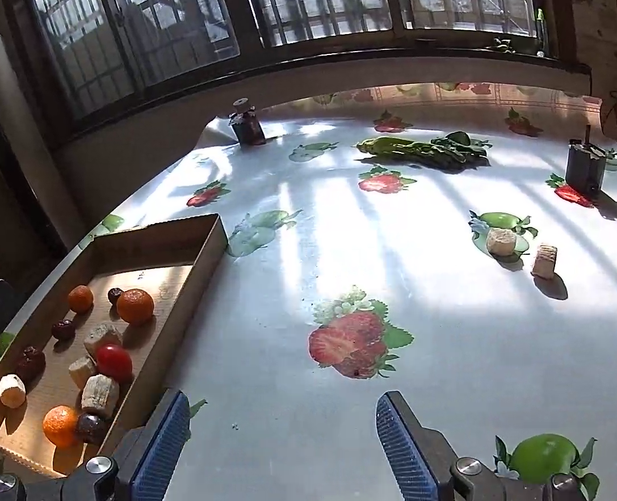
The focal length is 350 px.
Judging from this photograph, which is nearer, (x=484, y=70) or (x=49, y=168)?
(x=484, y=70)

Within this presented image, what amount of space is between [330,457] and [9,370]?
1.078ft

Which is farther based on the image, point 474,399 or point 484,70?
point 484,70

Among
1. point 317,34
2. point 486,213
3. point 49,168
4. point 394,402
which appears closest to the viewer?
point 394,402

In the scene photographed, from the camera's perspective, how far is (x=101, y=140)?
1540 millimetres

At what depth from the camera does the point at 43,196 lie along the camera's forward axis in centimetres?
147.4

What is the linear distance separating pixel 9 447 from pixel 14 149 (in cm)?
180.3

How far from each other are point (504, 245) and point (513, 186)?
0.158 m

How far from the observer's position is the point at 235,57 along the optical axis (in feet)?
4.431

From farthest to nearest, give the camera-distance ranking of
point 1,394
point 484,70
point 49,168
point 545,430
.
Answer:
point 49,168 > point 484,70 > point 1,394 > point 545,430

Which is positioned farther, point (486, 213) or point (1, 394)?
point (486, 213)

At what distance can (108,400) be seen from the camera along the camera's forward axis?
0.671 feet

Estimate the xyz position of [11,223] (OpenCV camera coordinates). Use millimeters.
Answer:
(-1620, -226, 1411)

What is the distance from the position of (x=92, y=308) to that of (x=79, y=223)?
1.793 metres

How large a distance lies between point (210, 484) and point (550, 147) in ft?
2.139

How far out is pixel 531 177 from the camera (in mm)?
394

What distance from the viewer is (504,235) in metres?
0.279

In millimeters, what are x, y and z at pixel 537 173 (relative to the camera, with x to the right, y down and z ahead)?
(319, -118, 403)

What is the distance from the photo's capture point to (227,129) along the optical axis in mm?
745

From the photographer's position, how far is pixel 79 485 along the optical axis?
51 mm

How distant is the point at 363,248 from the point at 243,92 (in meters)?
1.207

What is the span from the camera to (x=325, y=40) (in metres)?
1.237

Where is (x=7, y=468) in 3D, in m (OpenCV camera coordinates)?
(-0.262, 0.178, 0.170)
